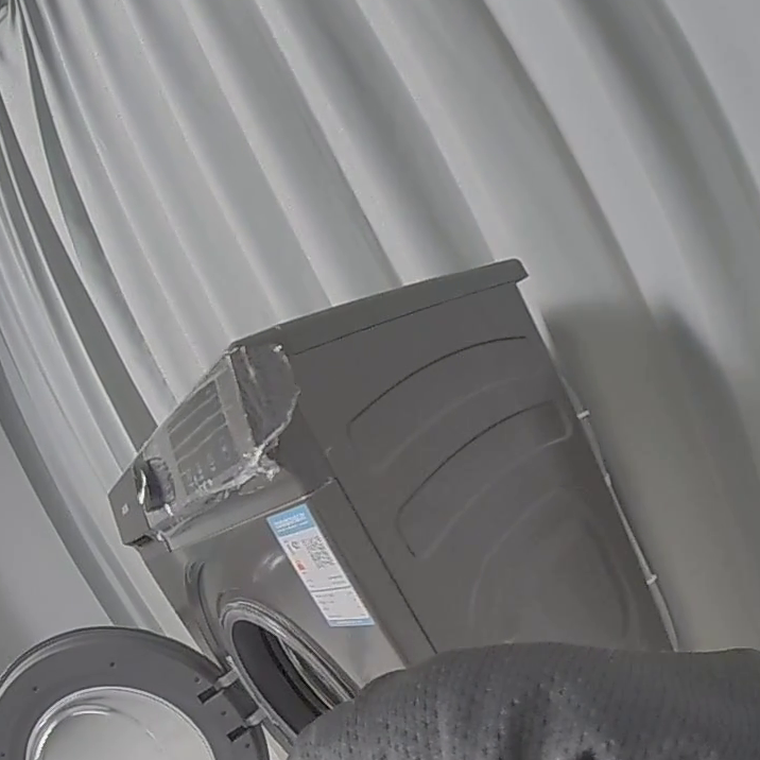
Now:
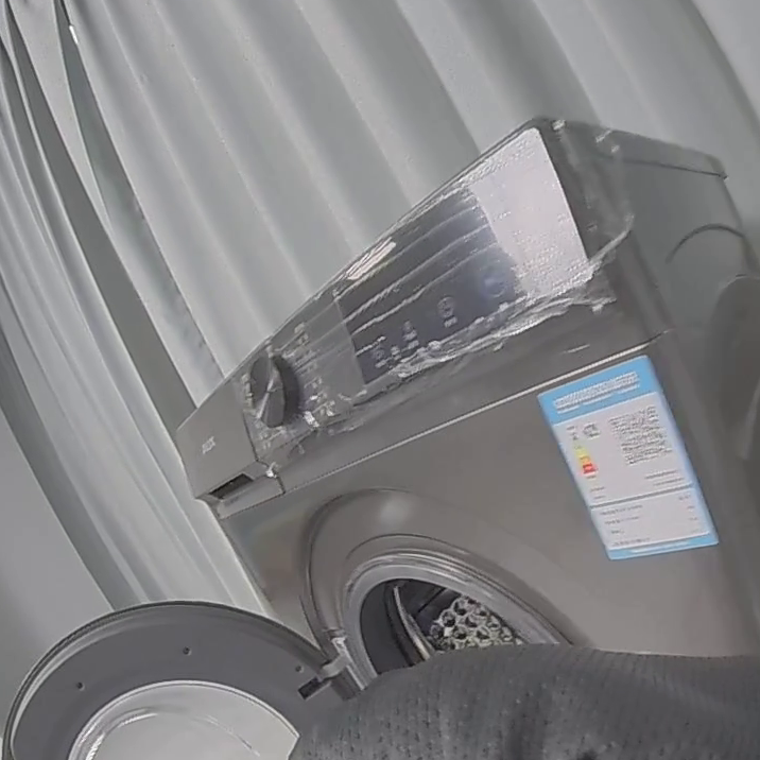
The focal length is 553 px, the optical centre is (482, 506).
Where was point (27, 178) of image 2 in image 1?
[9, 223]
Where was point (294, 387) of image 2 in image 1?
[157, 485]
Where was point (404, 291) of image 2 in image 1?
[204, 433]
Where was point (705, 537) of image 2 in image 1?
[367, 619]
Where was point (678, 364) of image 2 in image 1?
[340, 503]
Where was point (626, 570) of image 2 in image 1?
[341, 634]
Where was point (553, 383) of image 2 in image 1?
[271, 512]
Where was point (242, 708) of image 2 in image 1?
[157, 710]
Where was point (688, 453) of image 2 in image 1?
[344, 566]
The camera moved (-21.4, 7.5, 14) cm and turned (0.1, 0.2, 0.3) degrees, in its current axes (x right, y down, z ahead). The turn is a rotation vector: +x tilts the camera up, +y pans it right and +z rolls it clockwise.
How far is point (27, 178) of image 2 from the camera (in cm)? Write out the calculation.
In image 1: (9, 223)
Lens distortion: too large to triangulate
Depth by eye ≈ 134.2 cm
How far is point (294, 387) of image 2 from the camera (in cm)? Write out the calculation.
In image 1: (157, 485)
Lens distortion: too large to triangulate
Depth by eye ≈ 42.1 cm
